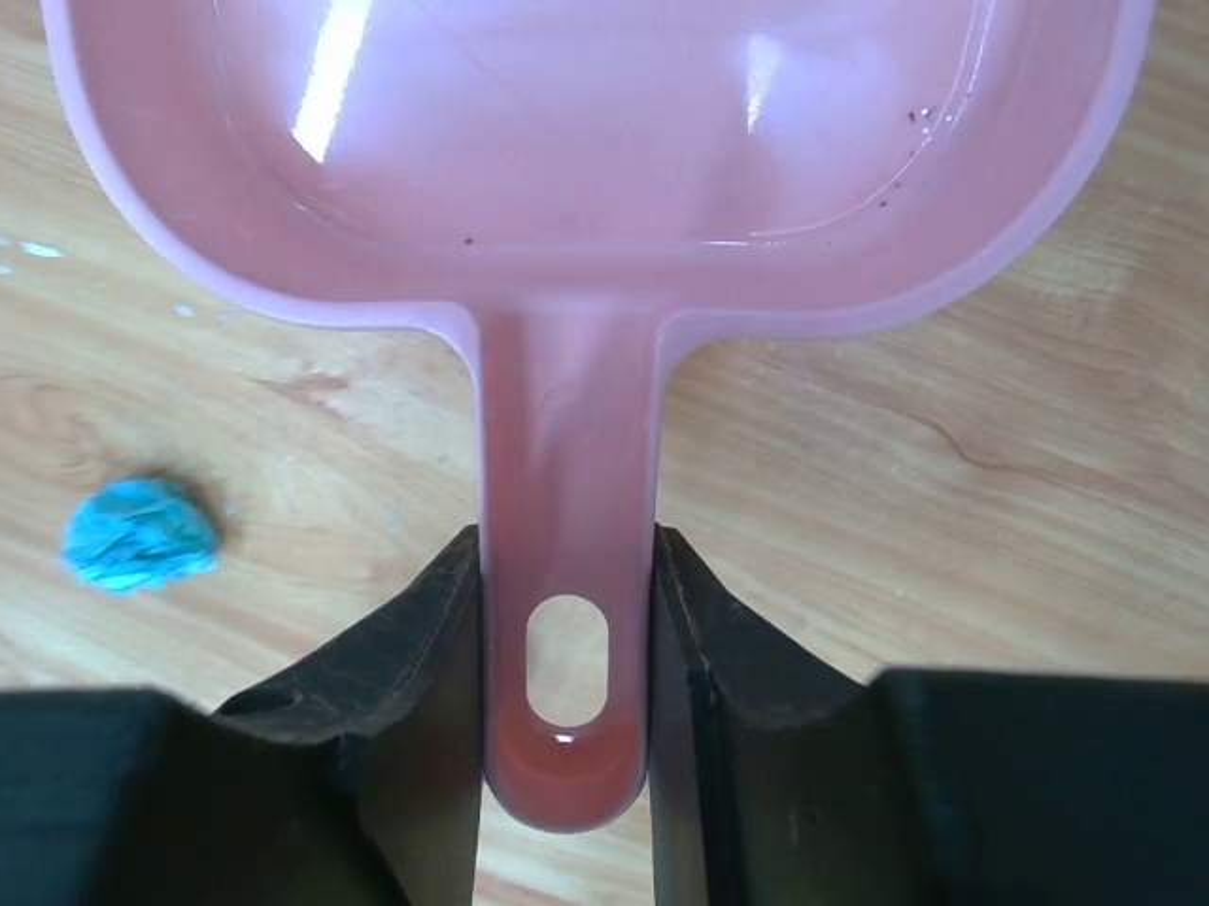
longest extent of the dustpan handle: 81 mm
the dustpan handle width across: 25 mm
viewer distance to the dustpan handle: 115 mm
